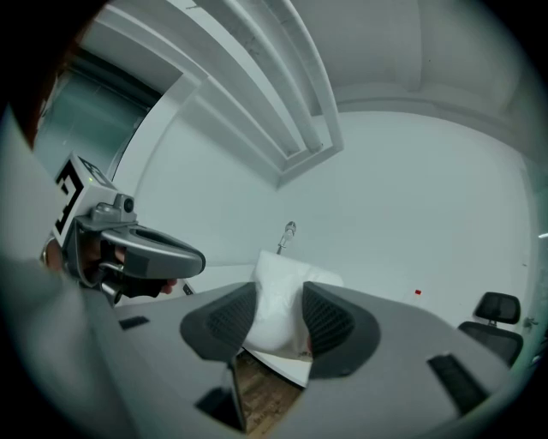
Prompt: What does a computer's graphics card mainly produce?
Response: Images for the display

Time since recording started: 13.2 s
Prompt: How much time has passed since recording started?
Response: 13.2 s

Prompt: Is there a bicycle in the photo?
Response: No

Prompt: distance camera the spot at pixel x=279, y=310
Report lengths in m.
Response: ~0.102 m

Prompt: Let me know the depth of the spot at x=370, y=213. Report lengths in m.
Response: ~0.720 m

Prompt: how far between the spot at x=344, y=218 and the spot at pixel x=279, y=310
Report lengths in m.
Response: ~0.839 m

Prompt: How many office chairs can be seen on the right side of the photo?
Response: One

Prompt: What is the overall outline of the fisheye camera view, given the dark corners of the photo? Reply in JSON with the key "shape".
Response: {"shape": "round"}

